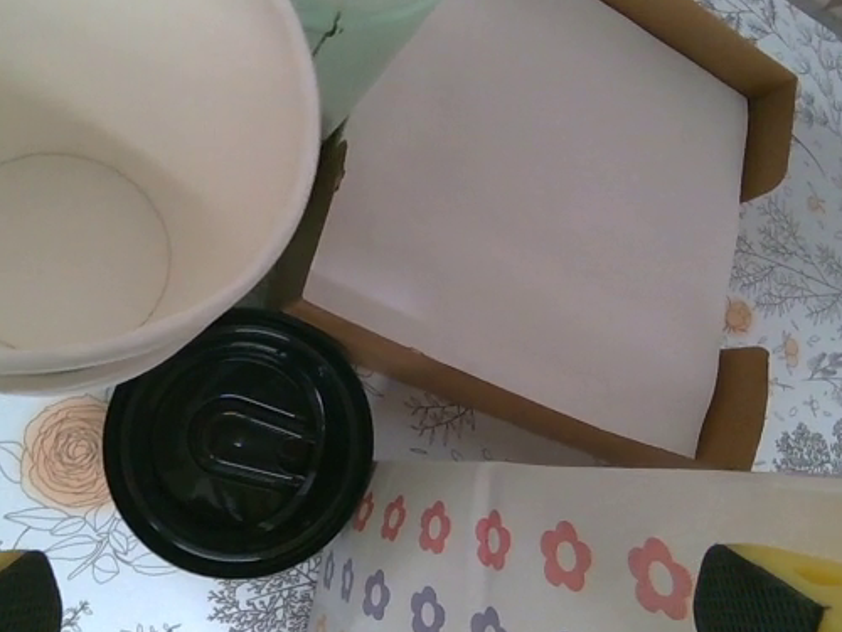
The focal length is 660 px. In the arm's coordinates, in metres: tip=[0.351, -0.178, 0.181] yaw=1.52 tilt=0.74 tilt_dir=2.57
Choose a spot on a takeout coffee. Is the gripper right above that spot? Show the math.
Takeout coffee: at (241, 440)
Where the gripper would land: (199, 507)
Gap right in the image: about 0.015 m
Gap up in the image: about 0.023 m
Image right, in the arm's axes = (cos(yaw), sin(yaw)) = (cos(1.52), sin(1.52)) = (0.051, 0.999)
Image up, in the arm's axes = (-sin(yaw), cos(yaw)) = (-0.999, 0.051)
Move = gap right * image right + gap up * image up = 0.015 * (0.051, 0.999) + 0.023 * (-0.999, 0.051) = (-0.022, 0.016) m
Goal = tip + move = (0.351, -0.178) + (-0.022, 0.016) = (0.329, -0.162) m
Length of the move = sqrt((-0.022)^2 + 0.016^2) = 0.027 m
Lined up (within 0.02 m)? 0.027 >= 0.02, so no
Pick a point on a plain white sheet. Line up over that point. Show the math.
Plain white sheet: at (543, 219)
Where the gripper would land: (199, 507)
Gap right in the image: about 0.132 m
Gap up in the image: about 0.112 m
Image right, in the arm's axes = (cos(yaw), sin(yaw)) = (cos(1.52), sin(1.52)) = (0.051, 0.999)
Image up, in the arm's axes = (-sin(yaw), cos(yaw)) = (-0.999, 0.051)
Move = gap right * image right + gap up * image up = 0.132 * (0.051, 0.999) + 0.112 * (-0.999, 0.051) = (-0.105, 0.138) m
Goal = tip + move = (0.351, -0.178) + (-0.105, 0.138) = (0.246, -0.040) m
Length of the move = sqrt((-0.105)^2 + 0.138^2) = 0.173 m
Already lined up (within 0.02 m)? 0.173 >= 0.02, so no
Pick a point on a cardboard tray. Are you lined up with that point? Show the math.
Cardboard tray: at (765, 101)
Where the gripper would land: (199, 507)
Gap right in the image: about 0.273 m
Gap up in the image: about 0.191 m
Image right, in the arm's axes = (cos(yaw), sin(yaw)) = (cos(1.52), sin(1.52)) = (0.051, 0.999)
Image up, in the arm's axes = (-sin(yaw), cos(yaw)) = (-0.999, 0.051)
Move = gap right * image right + gap up * image up = 0.273 * (0.051, 0.999) + 0.191 * (-0.999, 0.051) = (-0.177, 0.282) m
Goal = tip + move = (0.351, -0.178) + (-0.177, 0.282) = (0.174, 0.104) m
Length of the move = sqrt((-0.177)^2 + 0.282^2) = 0.333 m
Lined up (within 0.02 m)? 0.333 >= 0.02, so no
